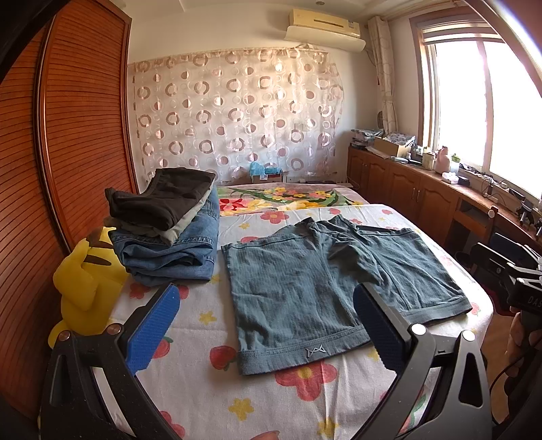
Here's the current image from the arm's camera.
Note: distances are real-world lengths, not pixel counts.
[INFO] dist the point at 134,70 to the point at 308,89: 5.6 feet
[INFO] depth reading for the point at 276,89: 5.2 feet
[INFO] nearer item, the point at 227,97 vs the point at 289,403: the point at 289,403
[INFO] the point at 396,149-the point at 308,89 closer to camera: the point at 396,149
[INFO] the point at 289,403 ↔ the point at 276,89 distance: 6.7 feet
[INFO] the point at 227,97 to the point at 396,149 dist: 5.0 feet
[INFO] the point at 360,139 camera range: 5.9 feet
